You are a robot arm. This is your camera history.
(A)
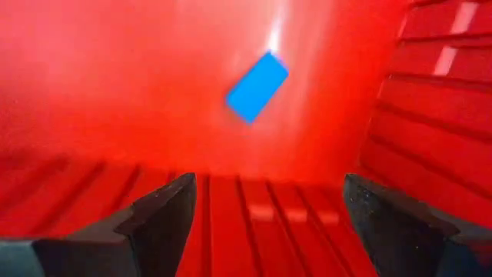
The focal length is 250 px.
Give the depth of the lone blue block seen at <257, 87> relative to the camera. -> 8.9 inches
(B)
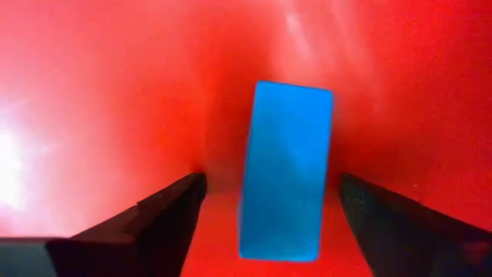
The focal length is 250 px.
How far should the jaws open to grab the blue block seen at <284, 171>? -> 1.1 inches
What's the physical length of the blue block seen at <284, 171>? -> 2.4 inches
